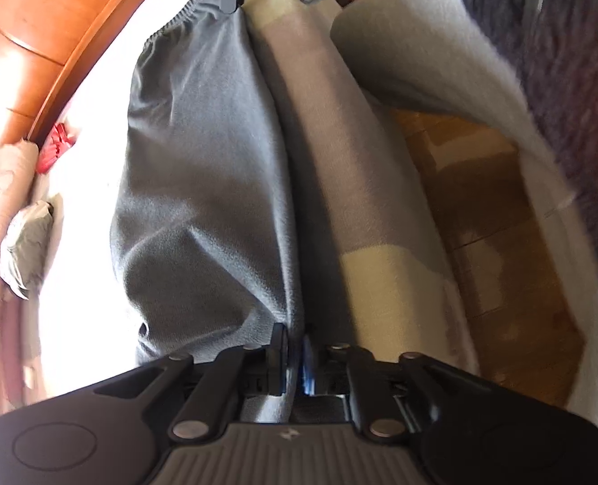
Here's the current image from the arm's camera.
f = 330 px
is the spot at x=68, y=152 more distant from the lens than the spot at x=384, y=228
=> Yes
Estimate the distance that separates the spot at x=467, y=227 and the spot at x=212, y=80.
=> 0.648m
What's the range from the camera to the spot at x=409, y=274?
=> 0.167m
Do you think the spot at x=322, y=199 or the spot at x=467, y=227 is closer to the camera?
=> The spot at x=322, y=199
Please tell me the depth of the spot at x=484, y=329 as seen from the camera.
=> 0.636m
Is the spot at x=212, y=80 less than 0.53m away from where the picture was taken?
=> Yes
